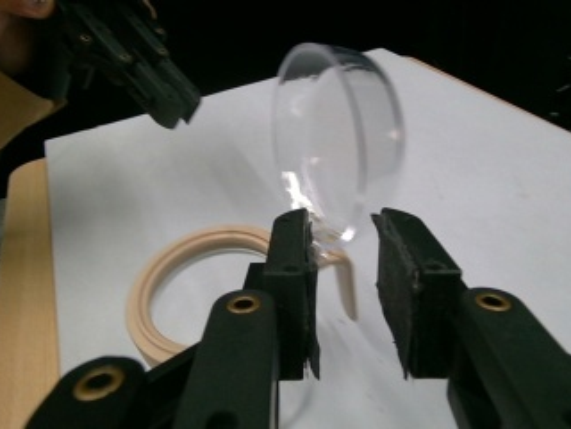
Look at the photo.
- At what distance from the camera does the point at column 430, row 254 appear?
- Looks like 0.078 m.
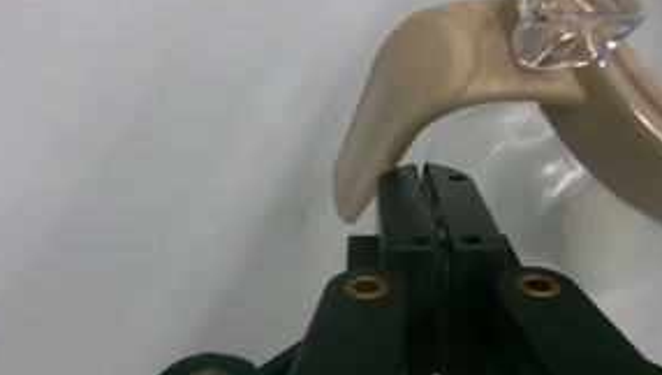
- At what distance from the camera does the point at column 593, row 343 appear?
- Looks like 0.059 m.
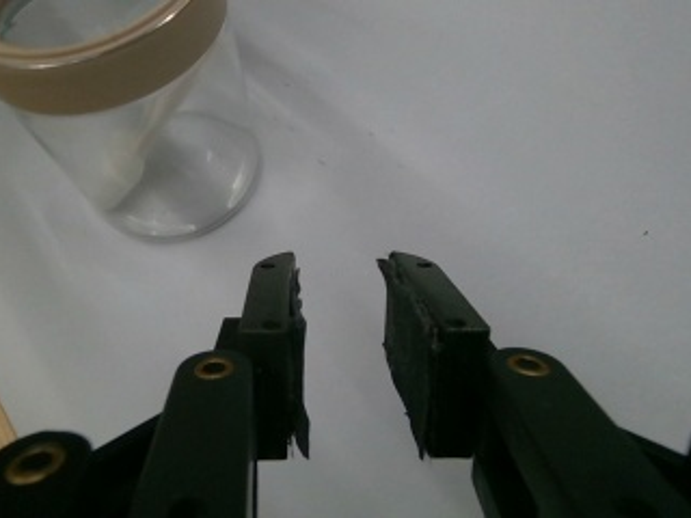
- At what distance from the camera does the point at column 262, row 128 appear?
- Looks like 0.220 m.
